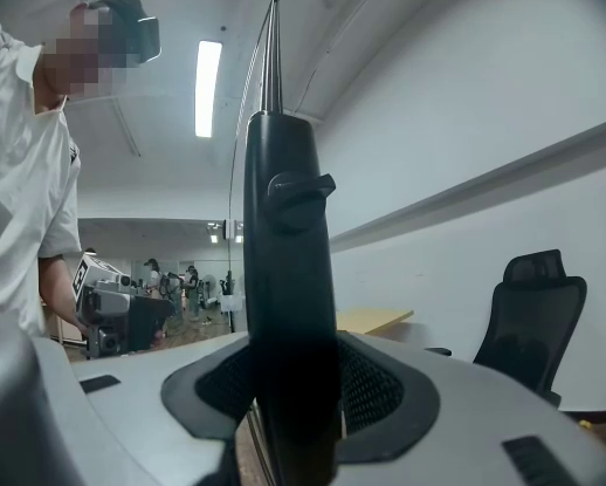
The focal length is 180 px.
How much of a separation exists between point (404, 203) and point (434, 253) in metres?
0.456

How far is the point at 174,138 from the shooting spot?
2.347 meters

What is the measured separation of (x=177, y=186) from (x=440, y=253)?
410.2 centimetres

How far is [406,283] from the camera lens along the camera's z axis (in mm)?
1345

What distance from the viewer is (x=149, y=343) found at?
0.186 m

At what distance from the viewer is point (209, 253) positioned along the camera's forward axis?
499.3 cm

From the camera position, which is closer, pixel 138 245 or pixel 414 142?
pixel 414 142

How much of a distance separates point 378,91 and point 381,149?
0.641 meters

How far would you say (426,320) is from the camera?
1157 mm

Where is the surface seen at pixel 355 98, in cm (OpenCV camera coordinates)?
(60.2, -165.2, 167.4)

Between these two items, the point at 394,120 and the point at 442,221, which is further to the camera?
the point at 394,120

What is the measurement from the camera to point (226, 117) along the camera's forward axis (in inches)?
84.90

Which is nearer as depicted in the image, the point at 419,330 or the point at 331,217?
the point at 419,330

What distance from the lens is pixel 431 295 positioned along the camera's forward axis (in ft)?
3.755

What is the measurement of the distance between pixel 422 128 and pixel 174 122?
10.381 ft

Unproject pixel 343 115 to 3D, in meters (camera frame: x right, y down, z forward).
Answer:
(0.498, -1.563, 1.881)

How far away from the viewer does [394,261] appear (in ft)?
4.776
